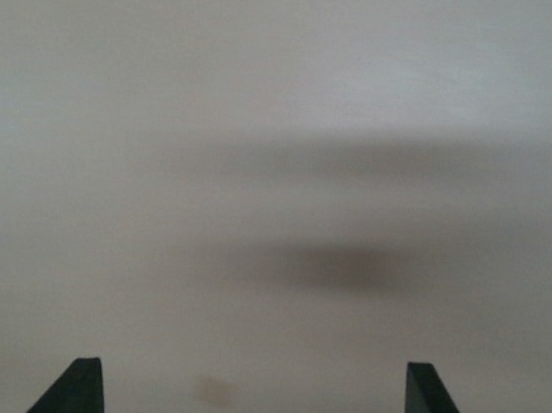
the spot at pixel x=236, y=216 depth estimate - 0.413 meters
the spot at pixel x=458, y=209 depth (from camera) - 0.371 meters
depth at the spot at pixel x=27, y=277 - 0.471 meters
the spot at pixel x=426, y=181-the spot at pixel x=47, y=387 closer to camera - the spot at pixel x=426, y=181
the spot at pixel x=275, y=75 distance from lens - 0.387 meters
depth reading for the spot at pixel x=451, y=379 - 0.393 meters
